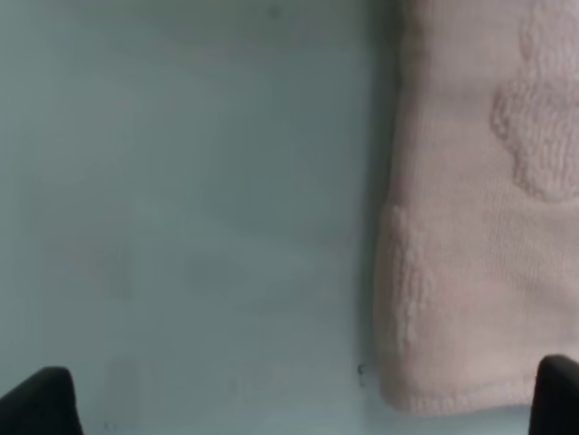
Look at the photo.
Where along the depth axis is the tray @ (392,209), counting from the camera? Not found.
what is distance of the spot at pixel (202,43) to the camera 0.144 metres.
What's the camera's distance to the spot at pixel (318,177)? 0.152 metres.
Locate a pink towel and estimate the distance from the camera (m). (492,261), 0.151 metres
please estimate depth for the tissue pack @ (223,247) No tissue pack visible.
